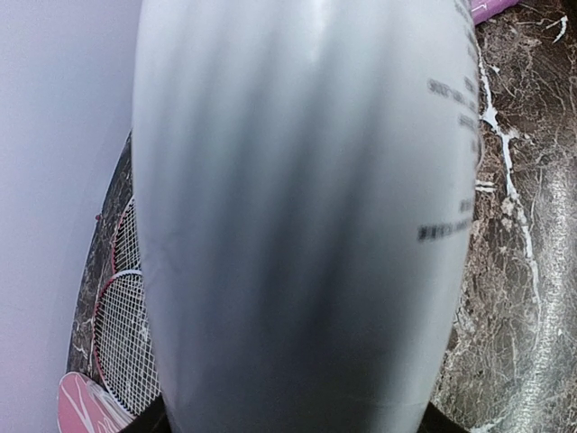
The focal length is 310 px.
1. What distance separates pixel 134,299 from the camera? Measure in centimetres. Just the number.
37.8
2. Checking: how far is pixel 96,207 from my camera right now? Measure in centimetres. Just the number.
53.5
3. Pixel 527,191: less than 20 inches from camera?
yes
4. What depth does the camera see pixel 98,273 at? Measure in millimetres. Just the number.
462
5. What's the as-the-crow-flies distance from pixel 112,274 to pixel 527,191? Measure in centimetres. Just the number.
53.4
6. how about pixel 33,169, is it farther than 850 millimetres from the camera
no
